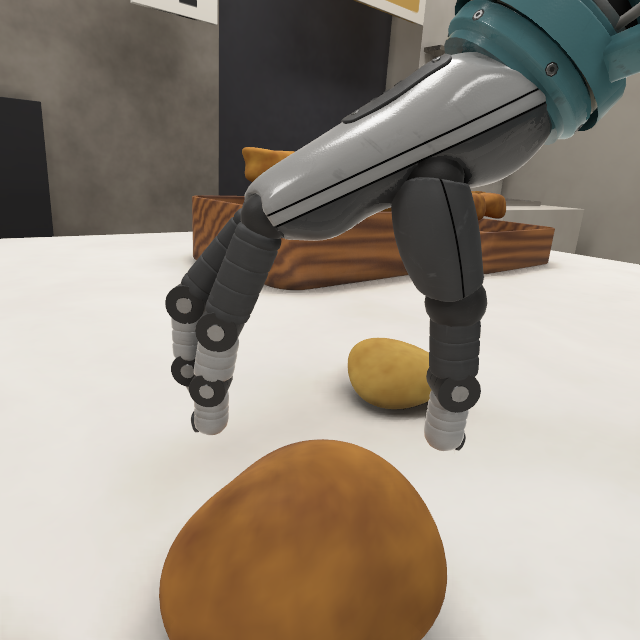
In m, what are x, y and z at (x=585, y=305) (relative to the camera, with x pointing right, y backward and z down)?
(0.500, -0.926, -0.027)

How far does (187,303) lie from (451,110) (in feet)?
0.39

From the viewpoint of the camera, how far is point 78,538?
286 millimetres

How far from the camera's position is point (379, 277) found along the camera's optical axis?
3.365 ft

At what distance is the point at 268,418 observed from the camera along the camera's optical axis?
0.44m

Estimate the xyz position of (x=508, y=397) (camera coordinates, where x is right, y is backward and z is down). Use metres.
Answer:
(0.196, -0.510, 0.080)

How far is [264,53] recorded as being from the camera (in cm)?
252.7

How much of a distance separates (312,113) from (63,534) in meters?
2.85

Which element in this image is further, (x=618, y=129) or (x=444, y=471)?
(x=618, y=129)

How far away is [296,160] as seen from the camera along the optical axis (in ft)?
0.54

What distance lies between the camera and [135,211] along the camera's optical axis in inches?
80.07

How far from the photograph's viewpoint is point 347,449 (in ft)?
0.76

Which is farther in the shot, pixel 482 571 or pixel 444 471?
pixel 444 471

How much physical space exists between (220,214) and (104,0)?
1.34 meters

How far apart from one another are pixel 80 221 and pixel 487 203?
4.911ft

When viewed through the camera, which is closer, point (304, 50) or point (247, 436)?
point (247, 436)

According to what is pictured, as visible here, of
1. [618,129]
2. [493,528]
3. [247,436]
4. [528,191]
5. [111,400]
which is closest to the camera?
[493,528]

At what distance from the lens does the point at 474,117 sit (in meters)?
0.15

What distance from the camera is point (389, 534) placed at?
0.20 meters

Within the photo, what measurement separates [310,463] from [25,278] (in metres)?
0.83

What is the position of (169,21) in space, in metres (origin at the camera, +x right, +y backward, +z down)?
(-0.591, -1.929, -1.172)

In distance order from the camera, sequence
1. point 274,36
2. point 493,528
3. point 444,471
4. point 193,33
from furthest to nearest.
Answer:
point 274,36, point 193,33, point 444,471, point 493,528

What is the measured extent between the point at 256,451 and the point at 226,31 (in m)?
2.51
